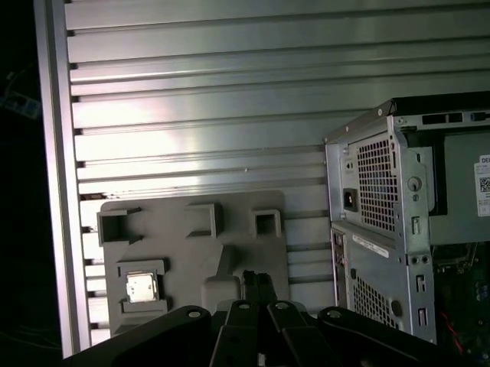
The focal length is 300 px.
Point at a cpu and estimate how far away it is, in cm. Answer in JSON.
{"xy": [142, 287], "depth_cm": 34.9}
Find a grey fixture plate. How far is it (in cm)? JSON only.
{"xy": [192, 256], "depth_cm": 36.1}
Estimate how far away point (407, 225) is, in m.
0.194
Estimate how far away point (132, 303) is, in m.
0.352
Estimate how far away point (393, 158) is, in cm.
20.1
